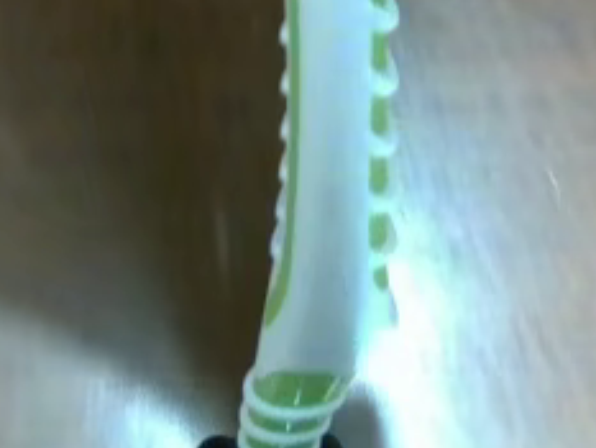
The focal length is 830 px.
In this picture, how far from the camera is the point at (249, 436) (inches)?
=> 3.4 in.
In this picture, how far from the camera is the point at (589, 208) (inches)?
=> 3.5 in.
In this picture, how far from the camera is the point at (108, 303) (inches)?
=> 3.5 in.
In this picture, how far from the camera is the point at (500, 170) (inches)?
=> 3.3 in.
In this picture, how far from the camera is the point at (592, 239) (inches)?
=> 3.6 in.
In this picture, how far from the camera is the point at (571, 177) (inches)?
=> 3.4 in.
